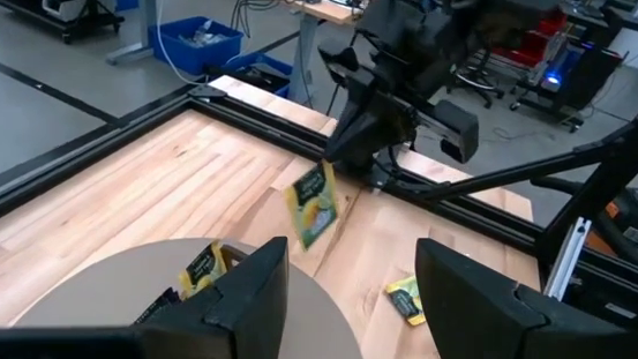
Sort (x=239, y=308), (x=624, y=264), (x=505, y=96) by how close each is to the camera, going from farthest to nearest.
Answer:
(x=505, y=96) > (x=624, y=264) > (x=239, y=308)

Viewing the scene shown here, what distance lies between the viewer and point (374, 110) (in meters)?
0.337

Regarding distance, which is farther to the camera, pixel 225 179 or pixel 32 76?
pixel 32 76

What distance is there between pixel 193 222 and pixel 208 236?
0.116ft

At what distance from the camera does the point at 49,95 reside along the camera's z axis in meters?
2.165

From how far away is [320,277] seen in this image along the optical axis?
1.690 ft

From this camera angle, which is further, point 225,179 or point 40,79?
point 40,79

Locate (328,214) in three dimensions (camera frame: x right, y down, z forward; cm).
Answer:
(0.9, 3.5, 37.1)

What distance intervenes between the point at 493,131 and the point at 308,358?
3209 mm

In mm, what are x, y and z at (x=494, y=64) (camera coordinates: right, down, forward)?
(1851, -1215, 3956)

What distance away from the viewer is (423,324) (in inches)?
19.43

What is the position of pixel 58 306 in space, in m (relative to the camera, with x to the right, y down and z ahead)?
(-0.287, 0.140, 0.403)

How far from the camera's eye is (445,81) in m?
0.345

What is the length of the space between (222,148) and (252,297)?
65.4 centimetres

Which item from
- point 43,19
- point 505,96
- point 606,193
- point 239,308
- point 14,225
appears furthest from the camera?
point 505,96

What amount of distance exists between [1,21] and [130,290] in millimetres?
3327

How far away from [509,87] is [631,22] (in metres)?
1.054

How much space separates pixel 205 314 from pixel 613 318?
2.664ft

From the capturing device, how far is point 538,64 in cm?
373.7

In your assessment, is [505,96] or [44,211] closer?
[44,211]

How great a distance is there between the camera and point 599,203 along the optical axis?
22.48 inches

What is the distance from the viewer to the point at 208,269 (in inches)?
15.48

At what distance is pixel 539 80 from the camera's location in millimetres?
3732
